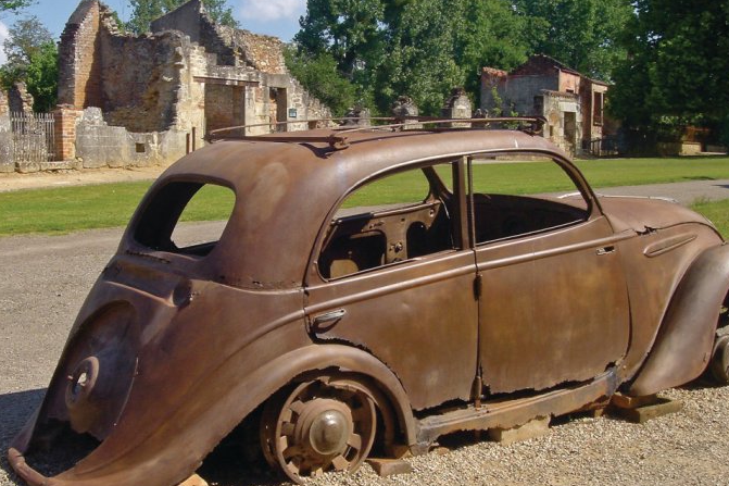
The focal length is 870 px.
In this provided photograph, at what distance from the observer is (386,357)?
396 centimetres

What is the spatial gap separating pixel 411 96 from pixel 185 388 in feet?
146

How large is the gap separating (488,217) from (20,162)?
2086 cm

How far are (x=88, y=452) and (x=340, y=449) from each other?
128 cm

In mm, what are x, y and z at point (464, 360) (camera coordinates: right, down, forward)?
(482, 567, 4214)

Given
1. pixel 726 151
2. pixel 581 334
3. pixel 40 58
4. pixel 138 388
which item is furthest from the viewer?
pixel 726 151

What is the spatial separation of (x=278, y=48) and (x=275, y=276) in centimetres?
3591

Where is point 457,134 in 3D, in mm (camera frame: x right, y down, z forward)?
(479, -559, 4464)

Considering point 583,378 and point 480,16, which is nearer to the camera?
point 583,378

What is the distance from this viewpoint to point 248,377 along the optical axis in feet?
11.9

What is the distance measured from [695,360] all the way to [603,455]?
1024mm

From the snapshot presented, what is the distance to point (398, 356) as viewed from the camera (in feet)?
13.1

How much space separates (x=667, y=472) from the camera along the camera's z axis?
4146 millimetres

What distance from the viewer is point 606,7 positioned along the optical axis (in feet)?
235

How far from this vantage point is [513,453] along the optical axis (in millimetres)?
4304

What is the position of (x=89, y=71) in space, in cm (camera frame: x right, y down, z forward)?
(-1078, -673, 3344)

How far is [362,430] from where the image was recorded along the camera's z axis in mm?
4005

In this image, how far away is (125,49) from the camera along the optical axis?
32876 millimetres

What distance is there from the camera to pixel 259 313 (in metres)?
3.69

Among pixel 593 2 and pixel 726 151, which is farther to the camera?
pixel 593 2

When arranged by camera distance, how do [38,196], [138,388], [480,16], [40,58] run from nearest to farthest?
1. [138,388]
2. [38,196]
3. [40,58]
4. [480,16]

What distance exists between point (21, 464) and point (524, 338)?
8.13 ft

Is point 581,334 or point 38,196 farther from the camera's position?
point 38,196
